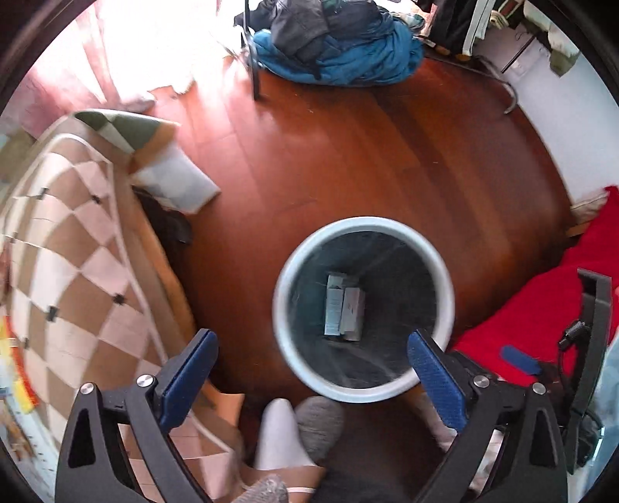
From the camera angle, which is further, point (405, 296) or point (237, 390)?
point (237, 390)

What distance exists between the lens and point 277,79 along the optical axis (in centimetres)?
64.8

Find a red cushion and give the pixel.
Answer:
(542, 310)

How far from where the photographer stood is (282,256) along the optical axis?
56.1 cm

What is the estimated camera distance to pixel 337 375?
308 millimetres

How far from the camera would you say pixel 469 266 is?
23.97 inches

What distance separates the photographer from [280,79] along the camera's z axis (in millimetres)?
649

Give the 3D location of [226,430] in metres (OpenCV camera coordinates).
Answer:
(-0.105, 0.208, 0.227)

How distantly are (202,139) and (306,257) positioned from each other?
1.863ft

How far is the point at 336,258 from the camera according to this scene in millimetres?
415

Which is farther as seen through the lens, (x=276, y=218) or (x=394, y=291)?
(x=276, y=218)

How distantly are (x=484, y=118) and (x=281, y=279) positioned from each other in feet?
3.995

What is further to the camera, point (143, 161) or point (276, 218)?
point (276, 218)

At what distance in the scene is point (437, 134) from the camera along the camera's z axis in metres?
0.677

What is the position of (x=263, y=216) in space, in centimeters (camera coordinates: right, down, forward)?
(-11.6, -11.5, 57.2)

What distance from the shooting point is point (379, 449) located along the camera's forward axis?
501 mm

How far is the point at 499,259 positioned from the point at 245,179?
84.9cm

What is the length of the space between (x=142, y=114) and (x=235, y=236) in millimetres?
666
